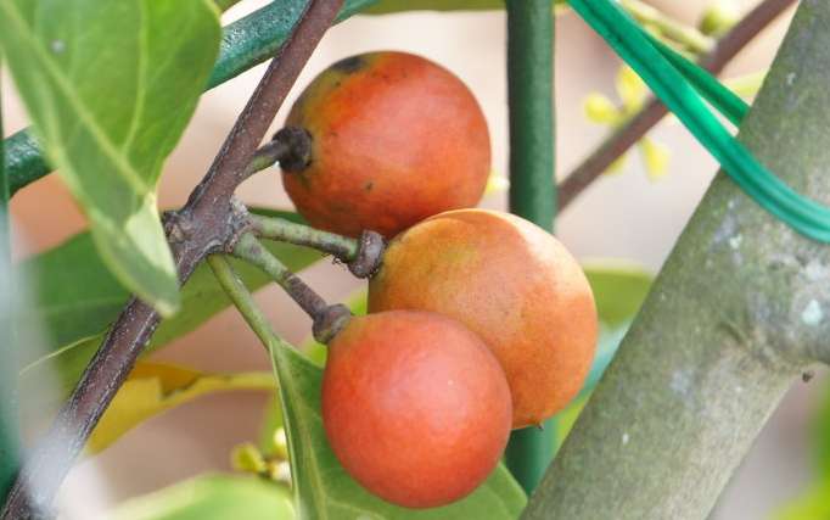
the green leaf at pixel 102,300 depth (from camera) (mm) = 237
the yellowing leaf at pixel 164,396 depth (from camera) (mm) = 258
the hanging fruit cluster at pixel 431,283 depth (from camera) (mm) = 186
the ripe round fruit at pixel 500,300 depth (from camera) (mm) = 184
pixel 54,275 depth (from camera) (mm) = 243
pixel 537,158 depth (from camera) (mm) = 235
